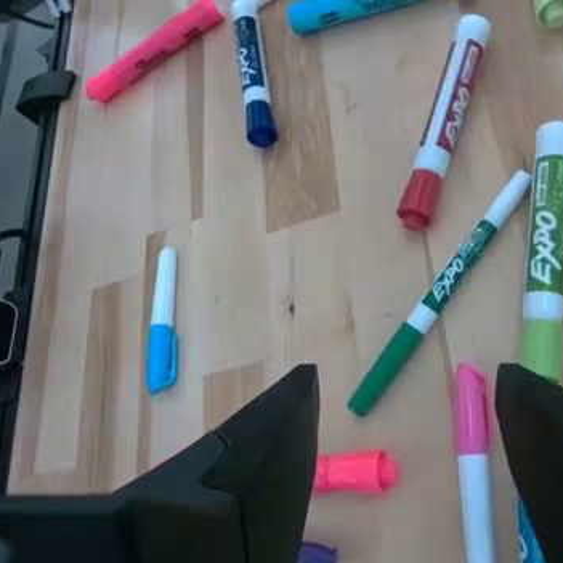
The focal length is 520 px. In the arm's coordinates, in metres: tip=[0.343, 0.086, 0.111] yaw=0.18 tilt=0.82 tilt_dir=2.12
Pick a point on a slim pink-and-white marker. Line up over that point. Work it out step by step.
Slim pink-and-white marker: at (472, 467)
Spot straight below the gripper: (487, 440)
Offset right in the picture ≈ -0.006 m
Offset up in the picture ≈ -0.010 m
Picture right, in the arm's axes = (cos(yaw), sin(yaw)) = (cos(0.18), sin(0.18)) = (0.984, 0.179)
Picture up, in the arm's axes = (-sin(yaw), cos(yaw)) = (-0.179, 0.984)
Move = offset right × picture right + offset up × picture up = -0.006 × (0.984, 0.179) + (-0.010) × (-0.179, 0.984) = (-0.004, -0.011) m
New position = tip + move = (0.343, 0.086) + (-0.004, -0.011) = (0.339, 0.075) m
Length of the move = √((-0.004)² + (-0.011)²) = 0.012 m
Lined up to begin with (within 0.02 m)? 0.012 < 0.02, so yes
